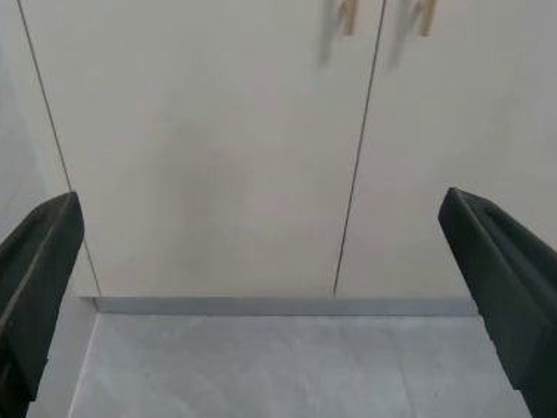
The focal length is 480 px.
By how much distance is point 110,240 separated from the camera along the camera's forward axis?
70.8 cm

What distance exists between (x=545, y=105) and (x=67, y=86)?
23.49 inches

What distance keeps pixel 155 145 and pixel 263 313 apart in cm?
42.3

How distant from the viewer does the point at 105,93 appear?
571 mm

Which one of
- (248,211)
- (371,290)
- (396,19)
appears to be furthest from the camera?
(371,290)

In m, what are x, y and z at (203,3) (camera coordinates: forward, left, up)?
(0.523, 0.083, 0.221)

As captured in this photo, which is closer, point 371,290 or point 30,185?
point 30,185

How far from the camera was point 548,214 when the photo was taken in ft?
2.54

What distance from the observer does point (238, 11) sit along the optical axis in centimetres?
53.2

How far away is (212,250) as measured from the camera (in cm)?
74.0

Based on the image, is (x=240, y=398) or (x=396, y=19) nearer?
(x=396, y=19)

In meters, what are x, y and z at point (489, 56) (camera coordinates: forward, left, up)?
(0.601, -0.245, 0.178)

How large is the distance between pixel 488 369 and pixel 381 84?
563mm

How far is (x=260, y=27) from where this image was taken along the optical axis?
0.55 meters

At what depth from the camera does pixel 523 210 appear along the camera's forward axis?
76.0 cm

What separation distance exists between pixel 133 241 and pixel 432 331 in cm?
57.6

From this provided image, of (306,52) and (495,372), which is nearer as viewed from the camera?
(306,52)

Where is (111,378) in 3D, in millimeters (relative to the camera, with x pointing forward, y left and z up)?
(786, 286, -290)

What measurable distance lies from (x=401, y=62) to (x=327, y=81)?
0.287ft

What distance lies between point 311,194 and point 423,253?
0.23 metres

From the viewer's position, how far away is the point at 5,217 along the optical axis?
0.53 m

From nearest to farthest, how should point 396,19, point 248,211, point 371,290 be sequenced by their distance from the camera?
1. point 396,19
2. point 248,211
3. point 371,290

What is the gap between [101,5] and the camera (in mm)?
511
